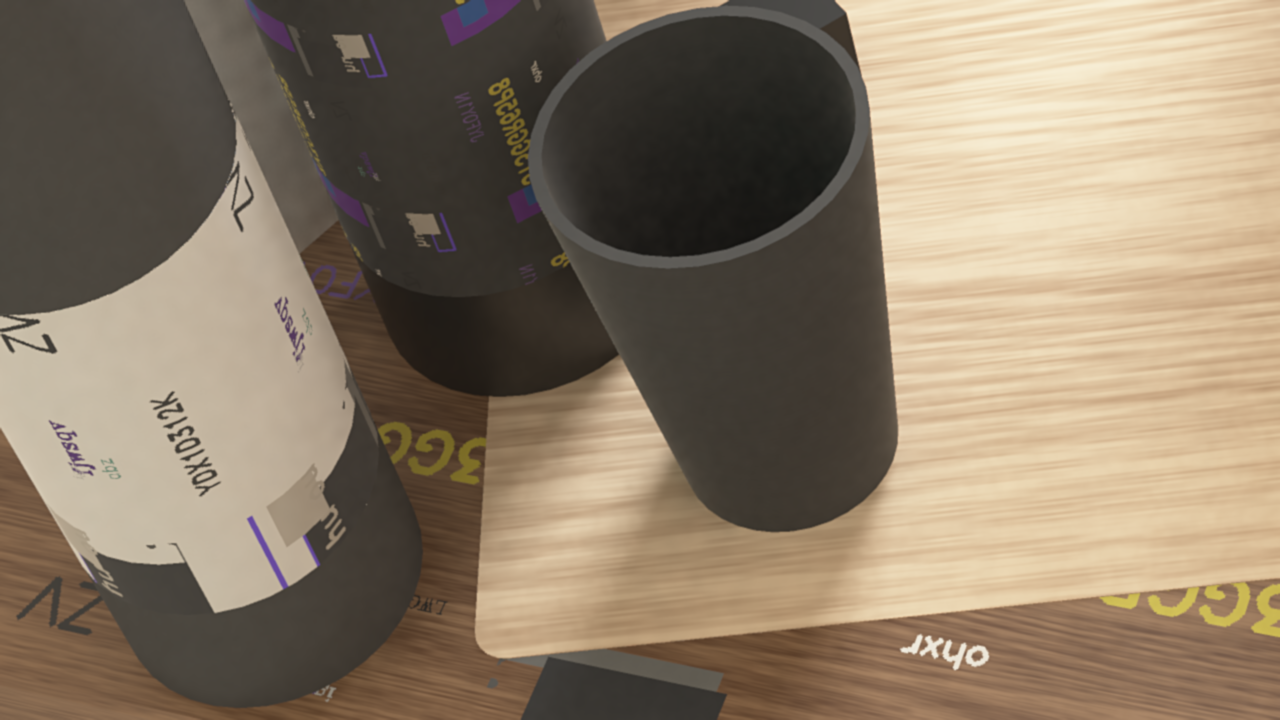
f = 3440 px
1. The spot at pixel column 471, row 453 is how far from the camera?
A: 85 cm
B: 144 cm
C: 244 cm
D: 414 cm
A: 85 cm
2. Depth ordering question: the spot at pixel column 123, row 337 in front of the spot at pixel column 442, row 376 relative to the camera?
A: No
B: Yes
B: Yes
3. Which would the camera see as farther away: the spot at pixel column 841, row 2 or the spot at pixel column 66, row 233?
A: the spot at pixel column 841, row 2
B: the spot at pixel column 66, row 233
A: the spot at pixel column 841, row 2
